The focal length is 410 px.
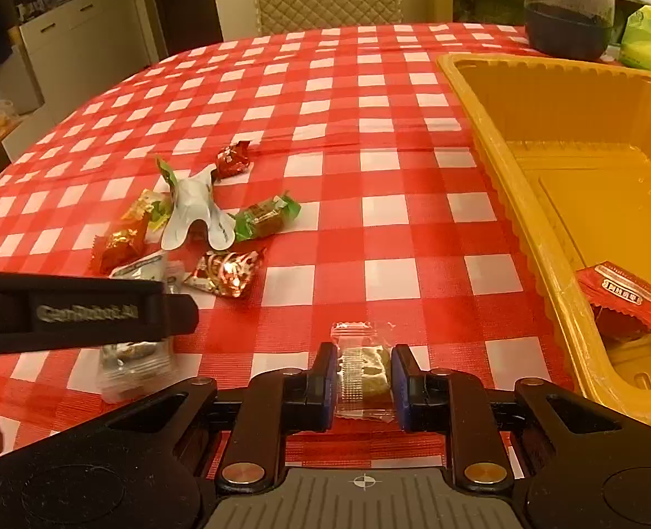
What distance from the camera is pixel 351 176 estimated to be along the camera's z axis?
0.28 metres

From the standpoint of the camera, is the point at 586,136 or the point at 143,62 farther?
the point at 143,62

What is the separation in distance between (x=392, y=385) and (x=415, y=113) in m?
0.28

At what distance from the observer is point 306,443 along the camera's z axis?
160 mm

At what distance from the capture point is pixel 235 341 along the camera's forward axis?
0.660 ft

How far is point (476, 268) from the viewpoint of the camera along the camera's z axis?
8.36 inches

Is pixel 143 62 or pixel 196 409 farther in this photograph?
pixel 143 62

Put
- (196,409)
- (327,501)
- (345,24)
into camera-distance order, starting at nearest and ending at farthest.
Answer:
1. (327,501)
2. (196,409)
3. (345,24)

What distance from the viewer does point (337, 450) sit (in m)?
0.15

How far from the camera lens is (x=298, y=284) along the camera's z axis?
22.2 cm

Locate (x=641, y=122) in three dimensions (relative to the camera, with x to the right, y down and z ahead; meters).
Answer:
(0.265, -0.120, 0.259)

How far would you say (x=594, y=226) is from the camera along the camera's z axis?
0.22 meters

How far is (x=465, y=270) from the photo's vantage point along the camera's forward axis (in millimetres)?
212

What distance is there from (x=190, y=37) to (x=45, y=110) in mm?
1407

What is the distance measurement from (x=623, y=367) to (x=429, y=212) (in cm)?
14.5

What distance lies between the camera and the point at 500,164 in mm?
168

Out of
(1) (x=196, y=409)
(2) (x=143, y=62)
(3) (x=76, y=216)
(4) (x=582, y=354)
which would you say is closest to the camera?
(1) (x=196, y=409)

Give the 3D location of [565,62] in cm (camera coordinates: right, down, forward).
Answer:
(18.2, -15.7, 25.3)

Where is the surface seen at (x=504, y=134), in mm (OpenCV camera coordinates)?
(135, -100, 284)

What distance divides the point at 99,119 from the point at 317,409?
1.696ft

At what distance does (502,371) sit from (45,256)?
1.062ft

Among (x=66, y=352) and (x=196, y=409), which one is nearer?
(x=196, y=409)

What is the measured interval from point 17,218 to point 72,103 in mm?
2252
